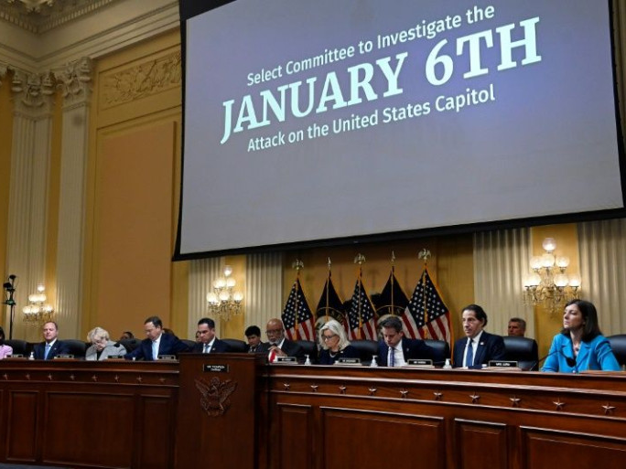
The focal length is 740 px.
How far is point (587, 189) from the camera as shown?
20.4ft

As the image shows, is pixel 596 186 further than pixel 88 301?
No

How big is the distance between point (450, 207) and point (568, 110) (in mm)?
1365

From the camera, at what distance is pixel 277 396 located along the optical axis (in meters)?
4.72

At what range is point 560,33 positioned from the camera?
254 inches

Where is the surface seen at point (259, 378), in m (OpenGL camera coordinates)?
(-0.34, -0.93, -4.78)

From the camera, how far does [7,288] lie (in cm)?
1087

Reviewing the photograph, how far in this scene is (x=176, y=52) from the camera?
35.0ft

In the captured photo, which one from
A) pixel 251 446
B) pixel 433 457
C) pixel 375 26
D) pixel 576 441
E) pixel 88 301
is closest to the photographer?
pixel 576 441

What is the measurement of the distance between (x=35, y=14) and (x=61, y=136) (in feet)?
7.11

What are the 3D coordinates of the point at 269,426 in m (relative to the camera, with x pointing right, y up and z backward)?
(-0.27, -1.21, -4.70)

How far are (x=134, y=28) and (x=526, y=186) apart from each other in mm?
6978

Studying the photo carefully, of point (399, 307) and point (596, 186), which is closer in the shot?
point (596, 186)

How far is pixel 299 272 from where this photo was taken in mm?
8866

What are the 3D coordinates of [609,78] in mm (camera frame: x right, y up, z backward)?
(2448, 1294, -6191)

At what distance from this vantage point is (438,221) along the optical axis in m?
7.09

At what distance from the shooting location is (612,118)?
20.2ft

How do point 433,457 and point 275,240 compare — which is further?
point 275,240

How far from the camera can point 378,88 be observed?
24.9ft

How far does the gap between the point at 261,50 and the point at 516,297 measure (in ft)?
13.4

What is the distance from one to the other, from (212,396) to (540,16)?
14.2 feet

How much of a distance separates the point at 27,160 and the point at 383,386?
9.69 m

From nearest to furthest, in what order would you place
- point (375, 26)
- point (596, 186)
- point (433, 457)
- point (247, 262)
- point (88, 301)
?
point (433, 457) → point (596, 186) → point (375, 26) → point (247, 262) → point (88, 301)
